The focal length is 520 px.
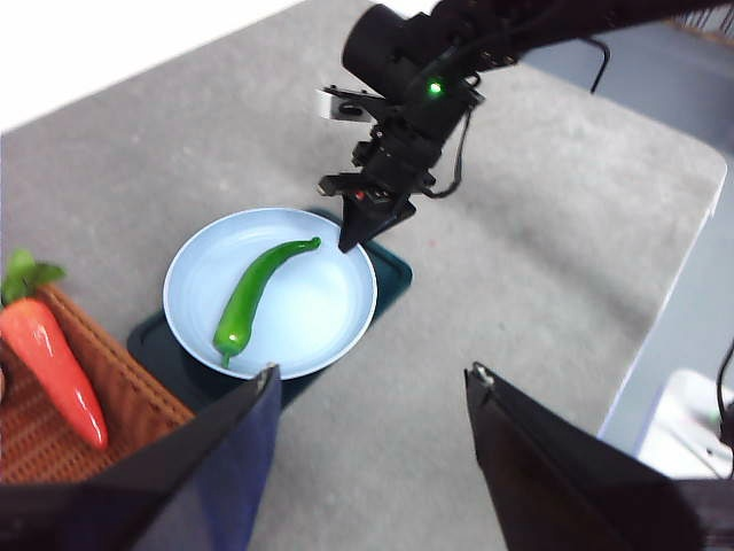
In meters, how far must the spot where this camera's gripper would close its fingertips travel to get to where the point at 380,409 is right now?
0.371

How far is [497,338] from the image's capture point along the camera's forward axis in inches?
21.49

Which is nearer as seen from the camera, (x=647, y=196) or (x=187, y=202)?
(x=187, y=202)

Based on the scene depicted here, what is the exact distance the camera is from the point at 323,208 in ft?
2.107

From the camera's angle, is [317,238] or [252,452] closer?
[252,452]

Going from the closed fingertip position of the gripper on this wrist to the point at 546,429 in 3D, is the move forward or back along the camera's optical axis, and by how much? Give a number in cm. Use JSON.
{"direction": "back", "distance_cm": 2.9}

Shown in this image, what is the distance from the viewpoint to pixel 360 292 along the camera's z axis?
1.822 ft

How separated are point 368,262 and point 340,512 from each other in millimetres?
247

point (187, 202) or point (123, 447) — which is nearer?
point (123, 447)

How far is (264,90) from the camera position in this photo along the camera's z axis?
0.790 metres

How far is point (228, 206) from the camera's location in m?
0.629

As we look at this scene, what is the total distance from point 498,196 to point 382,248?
0.191 metres

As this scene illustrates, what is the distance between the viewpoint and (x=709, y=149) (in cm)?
80.1

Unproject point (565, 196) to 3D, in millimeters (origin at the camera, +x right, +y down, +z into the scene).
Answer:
(255, -107, 700)

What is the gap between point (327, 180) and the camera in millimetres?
473

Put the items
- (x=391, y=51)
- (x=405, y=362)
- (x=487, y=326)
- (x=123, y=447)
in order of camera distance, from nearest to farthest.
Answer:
(x=391, y=51), (x=123, y=447), (x=405, y=362), (x=487, y=326)

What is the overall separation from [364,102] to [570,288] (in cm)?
32.7

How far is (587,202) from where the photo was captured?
0.697 m

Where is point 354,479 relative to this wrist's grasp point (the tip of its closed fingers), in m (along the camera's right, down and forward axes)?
(-0.018, 0.141, 0.317)

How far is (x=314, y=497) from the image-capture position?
427mm

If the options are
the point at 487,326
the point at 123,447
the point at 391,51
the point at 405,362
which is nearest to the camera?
the point at 391,51

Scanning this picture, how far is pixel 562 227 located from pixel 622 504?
2.088 feet

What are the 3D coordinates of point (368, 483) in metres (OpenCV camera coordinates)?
(-0.006, 0.174, 0.438)

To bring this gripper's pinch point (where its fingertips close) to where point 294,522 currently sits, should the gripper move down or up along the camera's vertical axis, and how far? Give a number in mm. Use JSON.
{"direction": "down", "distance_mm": 165}

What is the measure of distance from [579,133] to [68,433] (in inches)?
29.77

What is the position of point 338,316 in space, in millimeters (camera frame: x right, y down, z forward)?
(-38, 41, 536)

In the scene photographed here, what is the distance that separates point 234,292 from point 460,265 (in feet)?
0.842
